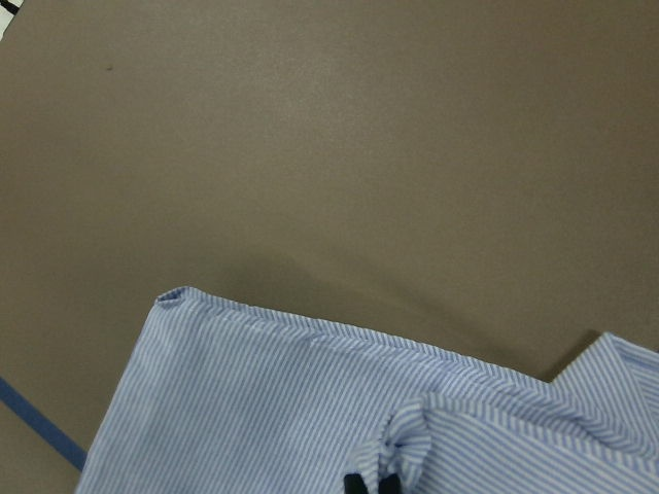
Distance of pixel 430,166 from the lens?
23.1 centimeters
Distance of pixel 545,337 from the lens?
21.4 centimeters
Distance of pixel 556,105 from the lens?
22.2 centimeters
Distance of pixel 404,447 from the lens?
19.6 centimeters
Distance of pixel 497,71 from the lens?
23.0 centimeters
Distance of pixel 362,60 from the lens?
24.9 centimeters
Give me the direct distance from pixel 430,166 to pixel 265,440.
15.6 centimeters
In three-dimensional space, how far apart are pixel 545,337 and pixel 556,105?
10.7 centimeters
